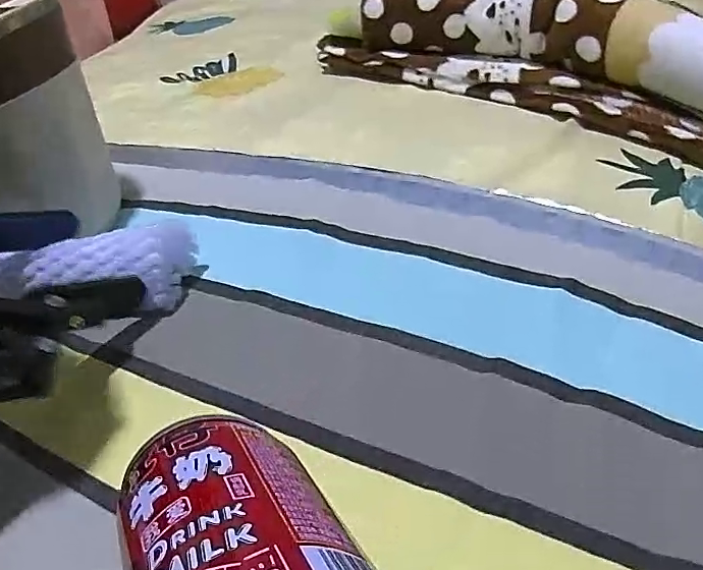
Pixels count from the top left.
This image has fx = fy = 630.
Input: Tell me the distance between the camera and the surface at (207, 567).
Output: about 10.0cm
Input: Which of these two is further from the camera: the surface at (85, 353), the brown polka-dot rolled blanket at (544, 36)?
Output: the brown polka-dot rolled blanket at (544, 36)
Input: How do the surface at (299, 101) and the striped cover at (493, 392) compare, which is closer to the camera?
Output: the striped cover at (493, 392)
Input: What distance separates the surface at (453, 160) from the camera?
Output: about 48.9cm
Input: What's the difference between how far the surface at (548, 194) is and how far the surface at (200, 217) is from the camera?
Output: about 12.1cm
